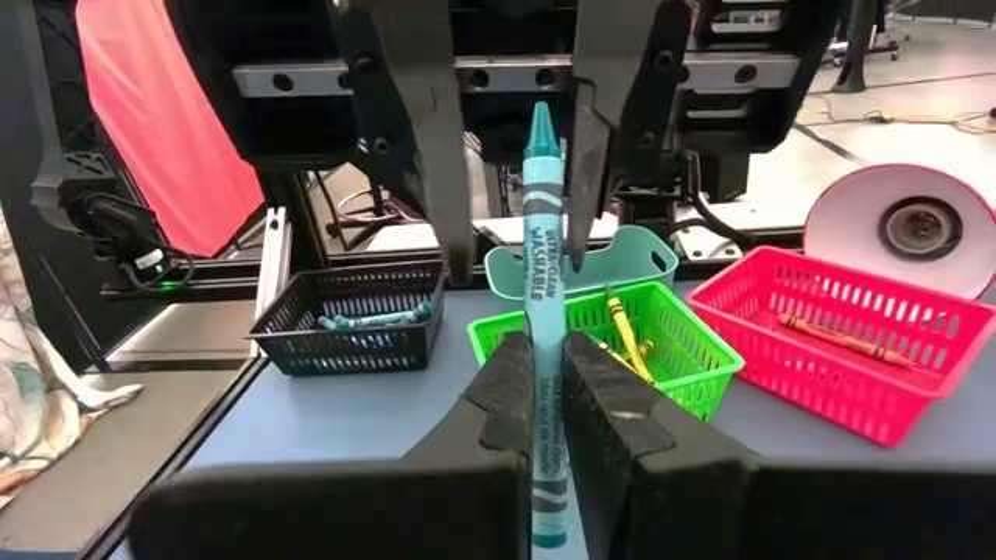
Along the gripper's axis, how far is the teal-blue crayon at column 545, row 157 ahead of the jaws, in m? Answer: approx. 0.014 m
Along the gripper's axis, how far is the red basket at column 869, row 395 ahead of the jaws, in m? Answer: approx. 0.150 m
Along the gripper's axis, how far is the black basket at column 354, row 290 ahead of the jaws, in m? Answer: approx. 0.369 m
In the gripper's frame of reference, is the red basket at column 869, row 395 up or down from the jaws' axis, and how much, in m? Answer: down 0.109 m
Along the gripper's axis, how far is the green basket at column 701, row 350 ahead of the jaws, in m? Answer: approx. 0.201 m
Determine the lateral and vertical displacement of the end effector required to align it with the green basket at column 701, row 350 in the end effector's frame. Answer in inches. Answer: right 4.9 in, then down 4.2 in
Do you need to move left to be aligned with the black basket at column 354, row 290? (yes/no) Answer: yes
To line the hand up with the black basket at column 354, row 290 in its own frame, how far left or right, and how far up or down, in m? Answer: left 0.152 m, then down 0.132 m
